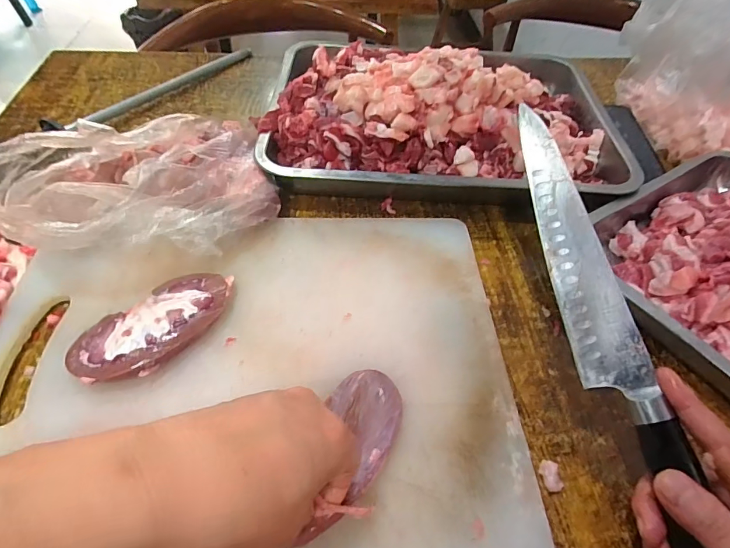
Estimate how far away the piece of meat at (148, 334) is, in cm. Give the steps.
Endpoints: (68, 371), (233, 278)
Real size: about 14.6 cm
Apparent size = sqrt((233 - 68)^2 + (371 - 278)^2) = 189 px
Focal length: about 430 px
Distance = focal length * real size / apparent size = 430 * 14.6 / 189 = 33.2 cm
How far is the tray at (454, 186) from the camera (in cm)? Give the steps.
Endpoints: (253, 152), (643, 174)
Real size: about 44.8 cm
Apparent size = sqrt((643 - 253)^2 + (174 - 152)^2) = 391 px
Distance = focal length * real size / apparent size = 430 * 44.8 / 391 = 49.3 cm
